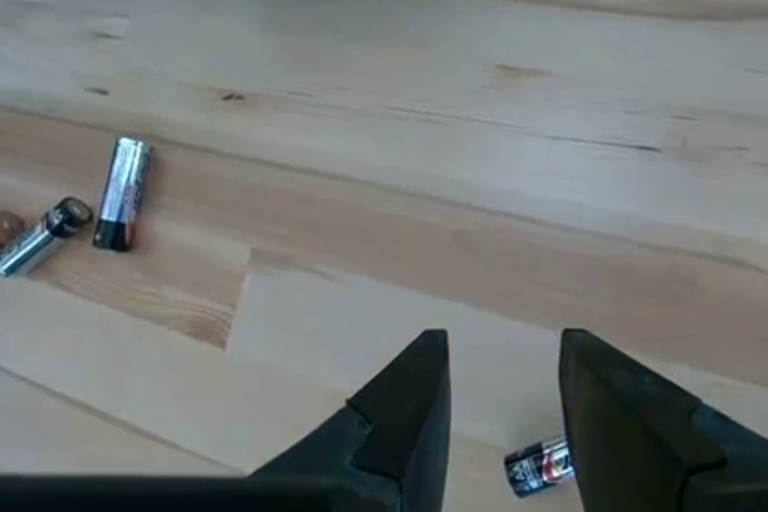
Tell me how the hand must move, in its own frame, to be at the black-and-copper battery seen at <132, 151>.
left 14.4 cm, then up 0.9 cm, then forward 16.0 cm

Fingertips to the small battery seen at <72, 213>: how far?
23.5 cm

